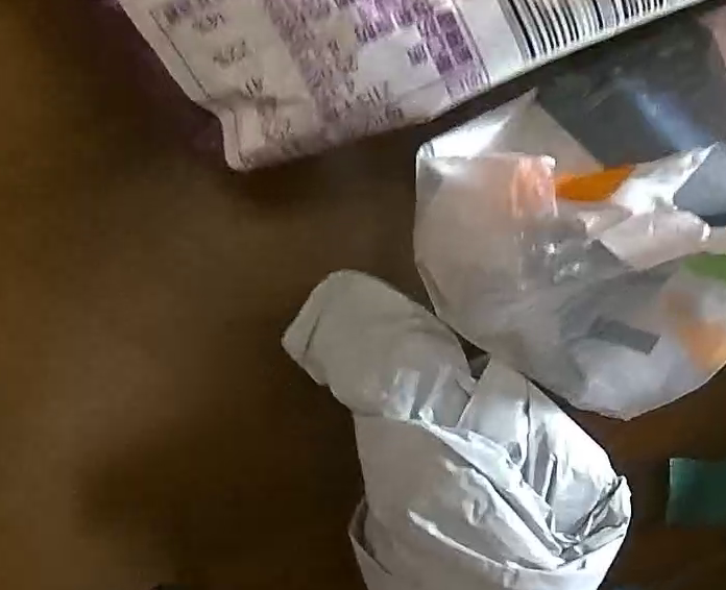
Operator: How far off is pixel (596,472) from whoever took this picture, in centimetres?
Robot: It's roughly 12.9 cm from the lens.
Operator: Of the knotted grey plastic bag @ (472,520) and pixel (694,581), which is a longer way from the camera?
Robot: The more distant is pixel (694,581).
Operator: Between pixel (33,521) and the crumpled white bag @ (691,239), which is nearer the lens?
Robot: The crumpled white bag @ (691,239) is closest.
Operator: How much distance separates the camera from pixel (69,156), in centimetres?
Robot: Pixel (69,156) sits about 14.3 cm away.
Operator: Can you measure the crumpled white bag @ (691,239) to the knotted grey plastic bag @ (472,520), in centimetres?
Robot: Somewhere around 5.5 cm.
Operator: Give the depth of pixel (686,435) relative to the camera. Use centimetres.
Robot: Roughly 16.8 cm from the viewpoint.
